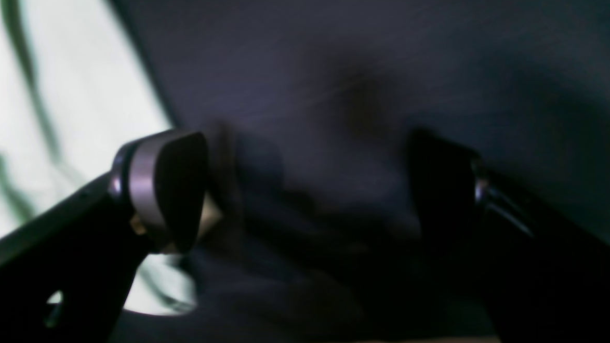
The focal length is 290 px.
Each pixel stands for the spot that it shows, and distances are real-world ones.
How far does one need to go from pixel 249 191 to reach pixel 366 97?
78mm

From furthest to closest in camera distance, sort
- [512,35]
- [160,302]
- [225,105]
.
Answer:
[160,302]
[225,105]
[512,35]

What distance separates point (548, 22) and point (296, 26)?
9.9cm

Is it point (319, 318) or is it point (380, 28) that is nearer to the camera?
point (380, 28)

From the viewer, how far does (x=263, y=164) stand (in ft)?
0.496

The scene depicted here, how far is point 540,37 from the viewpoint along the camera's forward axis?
110mm

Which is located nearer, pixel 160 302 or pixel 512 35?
pixel 512 35

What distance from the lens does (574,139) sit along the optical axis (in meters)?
0.119

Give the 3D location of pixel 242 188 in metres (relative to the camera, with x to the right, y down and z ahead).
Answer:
(-0.034, 0.009, 0.157)

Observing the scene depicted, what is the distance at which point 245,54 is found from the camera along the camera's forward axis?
0.136 m

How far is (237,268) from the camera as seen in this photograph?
0.176 metres

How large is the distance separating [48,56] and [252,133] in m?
0.117

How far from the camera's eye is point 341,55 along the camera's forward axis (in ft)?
0.422

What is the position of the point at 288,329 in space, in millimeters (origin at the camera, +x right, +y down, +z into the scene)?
(-11, 104, 185)

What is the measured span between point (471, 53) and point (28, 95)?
0.228 m

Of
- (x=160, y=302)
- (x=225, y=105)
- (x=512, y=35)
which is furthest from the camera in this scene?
(x=160, y=302)

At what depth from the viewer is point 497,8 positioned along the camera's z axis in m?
0.110

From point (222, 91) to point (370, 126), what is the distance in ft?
0.246

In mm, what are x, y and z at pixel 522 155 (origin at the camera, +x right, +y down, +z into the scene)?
(96, -7, 125)

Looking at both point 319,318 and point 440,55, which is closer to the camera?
point 440,55

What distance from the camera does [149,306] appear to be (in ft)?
0.655

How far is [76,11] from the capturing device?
0.141 metres
